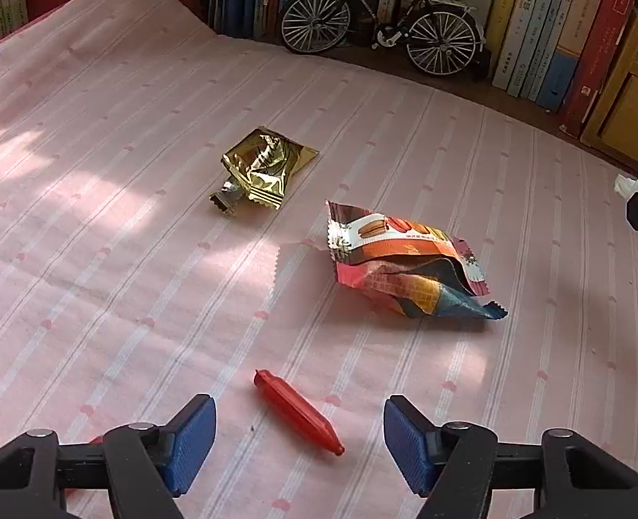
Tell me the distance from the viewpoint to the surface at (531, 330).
218 millimetres

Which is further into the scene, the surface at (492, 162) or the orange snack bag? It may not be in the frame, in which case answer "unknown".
the surface at (492, 162)

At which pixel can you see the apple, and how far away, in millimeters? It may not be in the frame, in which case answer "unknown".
unknown

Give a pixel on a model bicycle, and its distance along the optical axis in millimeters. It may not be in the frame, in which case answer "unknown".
(380, 30), 373 millimetres

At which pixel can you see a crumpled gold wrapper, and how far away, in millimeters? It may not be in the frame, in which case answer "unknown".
(265, 167), 242 millimetres

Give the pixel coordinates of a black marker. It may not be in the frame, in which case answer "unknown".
unknown

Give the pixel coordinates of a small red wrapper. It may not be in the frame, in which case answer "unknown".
(298, 414)

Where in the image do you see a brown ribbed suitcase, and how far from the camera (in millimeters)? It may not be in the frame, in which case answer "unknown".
unknown

